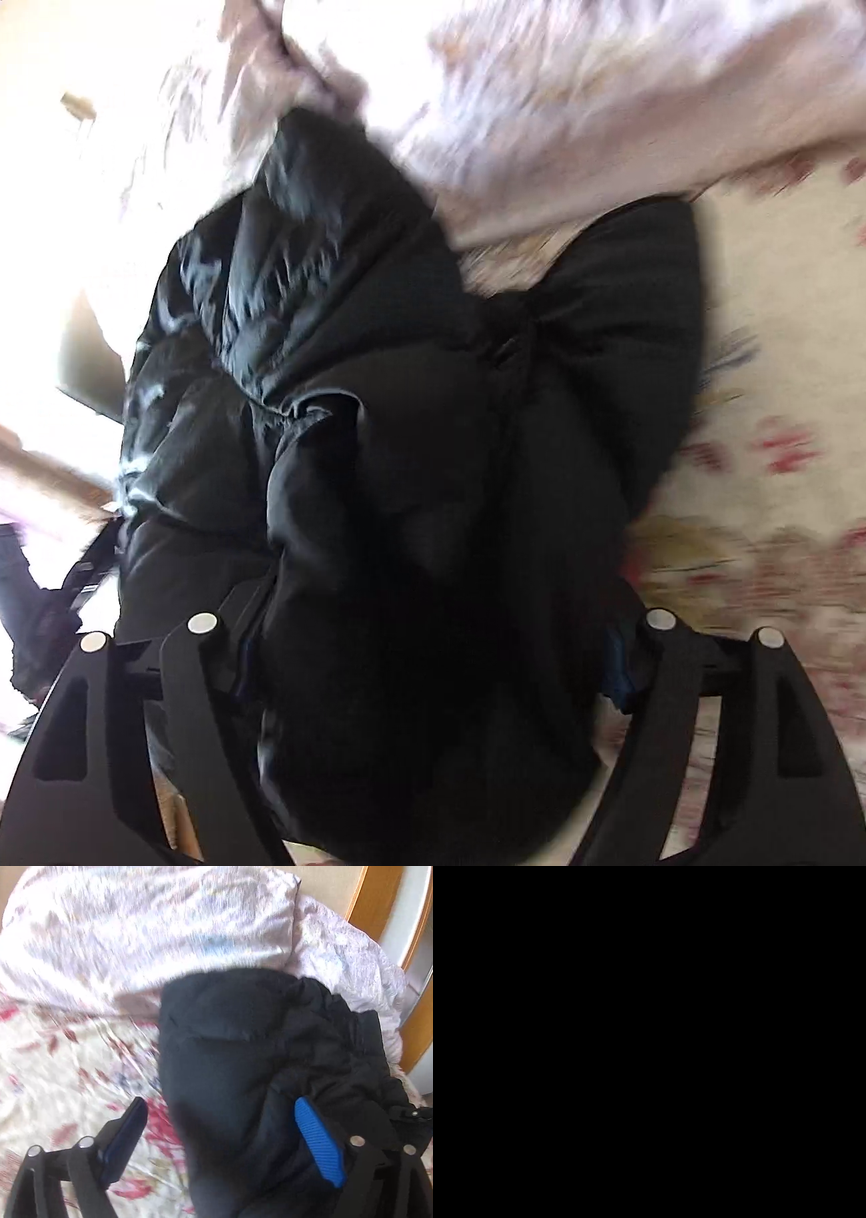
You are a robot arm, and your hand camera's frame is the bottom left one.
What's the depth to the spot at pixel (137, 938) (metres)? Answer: ~0.285 m.
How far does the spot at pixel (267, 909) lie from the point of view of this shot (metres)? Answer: ~0.312 m.
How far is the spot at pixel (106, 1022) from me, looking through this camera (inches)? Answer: ~11.7 in.
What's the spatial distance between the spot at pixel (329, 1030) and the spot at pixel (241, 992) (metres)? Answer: ~0.099 m.
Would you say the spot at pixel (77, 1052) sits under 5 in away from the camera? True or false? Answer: False.
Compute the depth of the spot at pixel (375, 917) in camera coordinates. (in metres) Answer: ~0.412 m.
